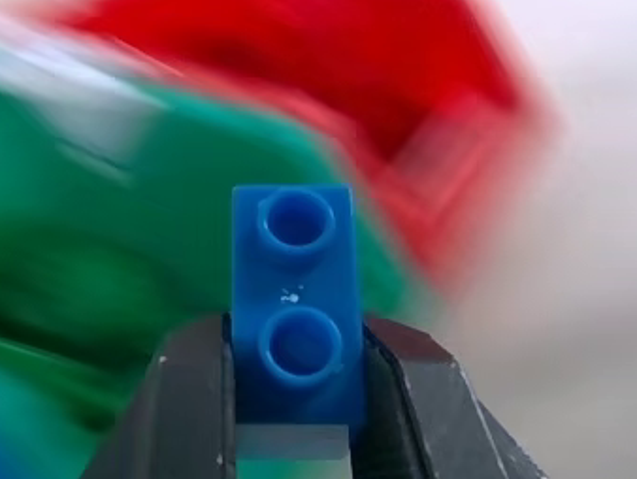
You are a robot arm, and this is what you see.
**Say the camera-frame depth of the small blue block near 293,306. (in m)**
0.087 meters

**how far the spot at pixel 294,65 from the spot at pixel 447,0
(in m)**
0.066 meters

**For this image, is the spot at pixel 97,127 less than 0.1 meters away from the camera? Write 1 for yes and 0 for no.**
0

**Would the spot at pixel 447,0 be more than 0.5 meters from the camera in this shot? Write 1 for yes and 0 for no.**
0

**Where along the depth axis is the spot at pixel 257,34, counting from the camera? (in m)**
0.322 meters

